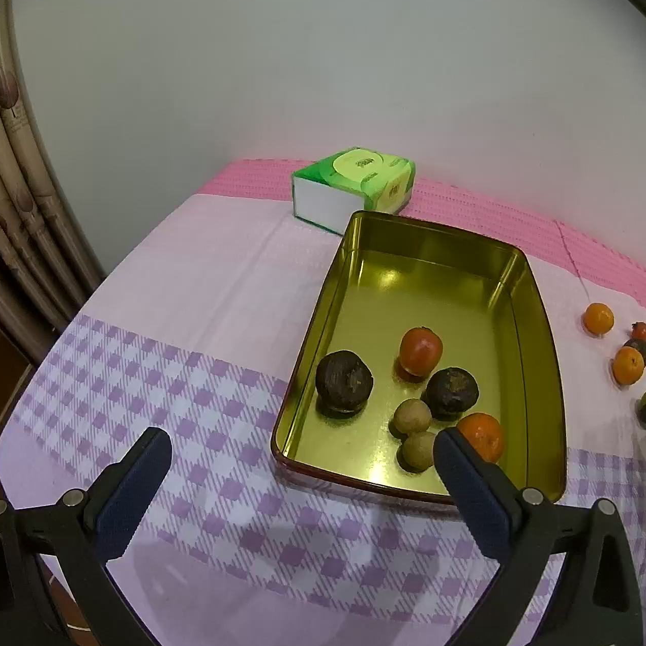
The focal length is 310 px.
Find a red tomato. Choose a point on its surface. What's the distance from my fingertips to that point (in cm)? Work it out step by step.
Where the fingertips would meet: at (302, 421), depth ≈ 13.1 cm
Red tomato: at (421, 351), depth ≈ 20.6 cm
Forward = object depth − fingertip depth = 20.6 − 13.1 = 7.5 cm
Right of the fingertips ≈ 8.2 cm
Down from the fingertips ≈ -2.7 cm
Distance = √(forward² + right² + down²) = √(7.5² + 8.2² + (-2.7)²) = 11.4 cm
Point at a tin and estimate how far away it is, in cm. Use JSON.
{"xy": [554, 401], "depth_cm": 15.7}
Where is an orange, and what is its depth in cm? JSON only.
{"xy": [482, 436], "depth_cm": 16.0}
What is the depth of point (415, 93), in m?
0.324
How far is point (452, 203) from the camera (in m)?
0.383
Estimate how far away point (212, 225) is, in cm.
36.1
